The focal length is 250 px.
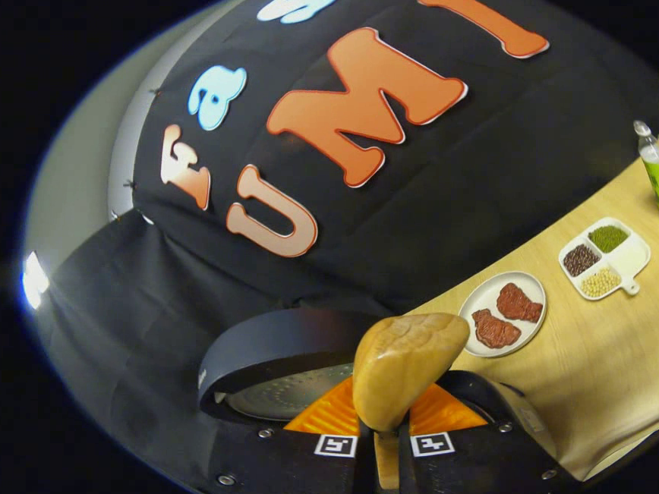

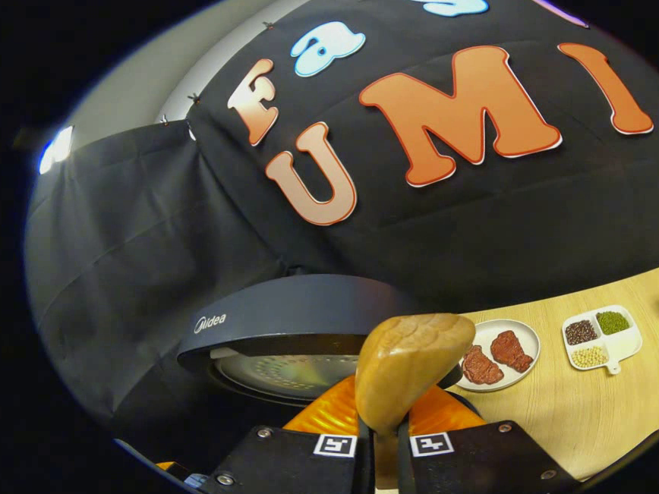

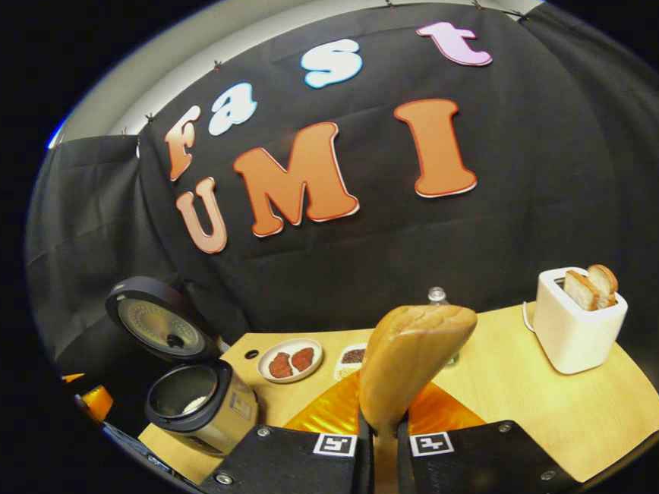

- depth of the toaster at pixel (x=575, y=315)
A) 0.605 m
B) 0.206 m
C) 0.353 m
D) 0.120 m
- B
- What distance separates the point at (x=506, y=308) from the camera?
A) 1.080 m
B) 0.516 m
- B
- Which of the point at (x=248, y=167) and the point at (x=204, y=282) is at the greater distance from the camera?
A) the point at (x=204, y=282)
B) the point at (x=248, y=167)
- A
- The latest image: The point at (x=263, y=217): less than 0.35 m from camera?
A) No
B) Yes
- A
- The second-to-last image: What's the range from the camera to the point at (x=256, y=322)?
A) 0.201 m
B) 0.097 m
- B
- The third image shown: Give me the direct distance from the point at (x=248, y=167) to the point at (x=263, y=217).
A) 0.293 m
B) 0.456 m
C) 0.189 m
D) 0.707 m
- C
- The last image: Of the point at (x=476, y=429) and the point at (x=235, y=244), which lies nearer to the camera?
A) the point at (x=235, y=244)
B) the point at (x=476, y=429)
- B
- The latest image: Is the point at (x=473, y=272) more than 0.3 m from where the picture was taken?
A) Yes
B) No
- A
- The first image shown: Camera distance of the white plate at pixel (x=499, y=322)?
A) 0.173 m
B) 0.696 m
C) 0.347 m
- C
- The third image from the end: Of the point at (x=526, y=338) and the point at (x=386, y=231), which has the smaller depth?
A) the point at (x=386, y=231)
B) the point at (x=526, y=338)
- B
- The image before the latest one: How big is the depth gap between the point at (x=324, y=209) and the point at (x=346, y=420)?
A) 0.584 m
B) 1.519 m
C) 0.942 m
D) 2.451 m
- A
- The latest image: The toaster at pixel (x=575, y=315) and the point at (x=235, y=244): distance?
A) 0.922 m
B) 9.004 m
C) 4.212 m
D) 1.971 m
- A
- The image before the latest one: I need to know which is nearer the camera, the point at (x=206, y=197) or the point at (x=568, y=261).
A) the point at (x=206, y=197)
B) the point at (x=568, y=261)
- B
